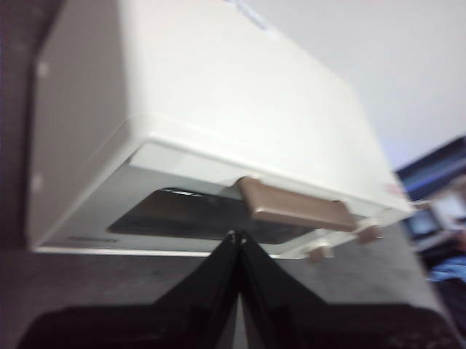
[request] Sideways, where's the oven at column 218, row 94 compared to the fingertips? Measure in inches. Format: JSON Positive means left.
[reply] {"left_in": 0.5}
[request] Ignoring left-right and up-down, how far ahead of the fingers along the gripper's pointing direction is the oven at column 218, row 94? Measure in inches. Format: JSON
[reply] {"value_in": 4.4}
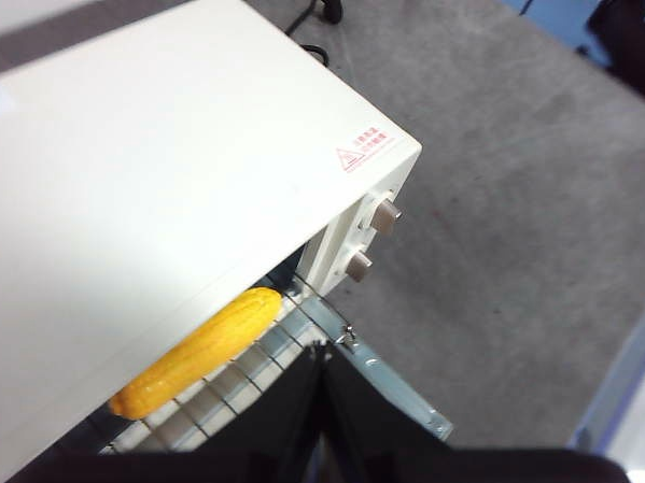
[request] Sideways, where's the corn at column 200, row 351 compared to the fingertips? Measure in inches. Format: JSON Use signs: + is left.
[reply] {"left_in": 3.2}
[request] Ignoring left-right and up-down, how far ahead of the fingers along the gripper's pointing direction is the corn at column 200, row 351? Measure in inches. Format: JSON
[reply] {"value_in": 7.0}
